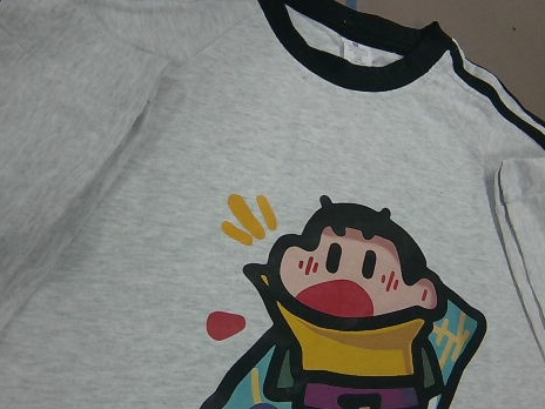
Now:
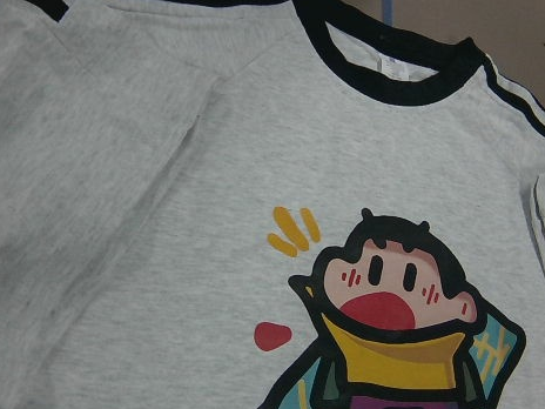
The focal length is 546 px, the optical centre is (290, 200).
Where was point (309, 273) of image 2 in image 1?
[265, 261]
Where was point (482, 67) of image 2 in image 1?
[448, 52]
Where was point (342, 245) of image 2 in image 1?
[299, 232]
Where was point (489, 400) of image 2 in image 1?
[447, 385]
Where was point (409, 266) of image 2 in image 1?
[368, 253]
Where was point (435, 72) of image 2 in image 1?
[399, 57]
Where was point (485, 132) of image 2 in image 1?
[450, 117]
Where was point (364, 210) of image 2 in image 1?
[323, 198]
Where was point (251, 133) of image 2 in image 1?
[206, 119]
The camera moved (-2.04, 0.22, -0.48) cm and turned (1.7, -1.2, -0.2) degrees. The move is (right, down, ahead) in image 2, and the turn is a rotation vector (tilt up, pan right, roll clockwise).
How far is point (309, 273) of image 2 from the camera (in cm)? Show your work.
Match in image 1: (265, 261)
Lens distortion: small
With the camera's turn undone = (265, 261) rotated by (-1.7, 1.2, 0.2) degrees = (276, 277)
Disparity in x = 276 - 309 = -33 px
Pixels from centre = 276 - 290 = -14 px
Depth = (focal length × move right - pixels from centre × move ahead) / disparity = (546 × (-2.04) - (-14) × (-0.48)) / (-33) = (-1113.84 - 6.72) / (-33) = -1120.56 / (-33) = 34.0 cm
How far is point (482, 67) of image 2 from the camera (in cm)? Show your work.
Match in image 1: (448, 52)
Lens distortion: small
With the camera's turn undone = (448, 52) rotated by (-1.7, 1.2, 0.2) degrees = (460, 69)
Disparity in x = 460 - 482 = -22 px
Pixels from centre = 460 - 290 = 170 px
Depth = (focal length × move right - pixels from centre × move ahead) / disparity = (546 × (-2.04) - 170 × (-0.48)) / (-22) = (-1113.84 - (-81.6)) / (-22) = -1032.24 / (-22) = 46.9 cm
